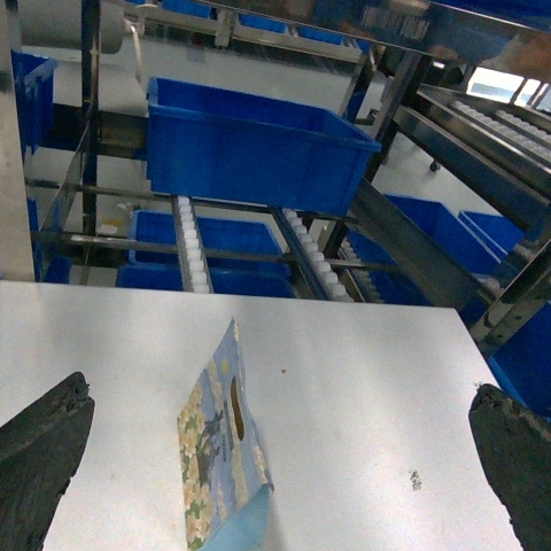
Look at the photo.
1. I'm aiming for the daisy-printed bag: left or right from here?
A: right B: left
B: left
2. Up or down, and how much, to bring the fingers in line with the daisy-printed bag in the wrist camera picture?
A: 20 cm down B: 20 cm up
A: 20 cm down
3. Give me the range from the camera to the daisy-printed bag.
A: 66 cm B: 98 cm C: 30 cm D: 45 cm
C: 30 cm
